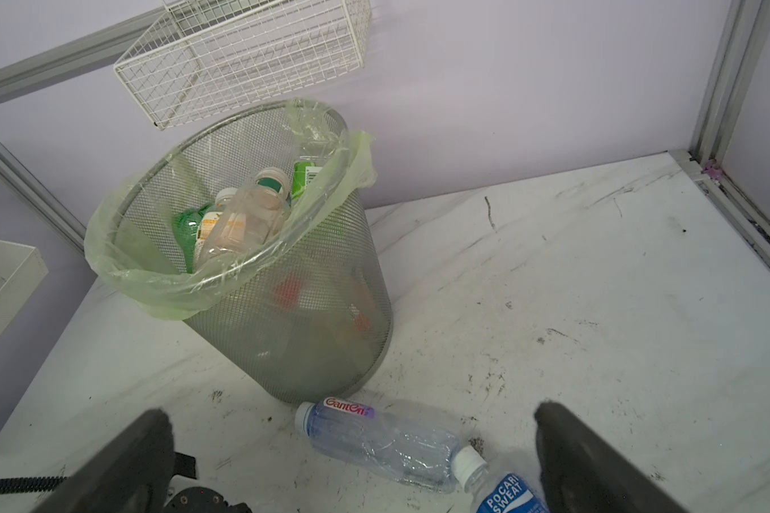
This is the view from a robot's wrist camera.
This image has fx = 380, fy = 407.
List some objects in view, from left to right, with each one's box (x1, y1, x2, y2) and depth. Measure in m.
- green plastic wrapper: [85, 100, 377, 320], 0.390 m
- mesh trash can: [86, 100, 392, 403], 0.367 m
- clear plastic bottle: [194, 187, 238, 262], 0.407 m
- clear plastic bottle: [196, 168, 289, 270], 0.353 m
- clear plastic bottle: [295, 397, 461, 493], 0.392 m

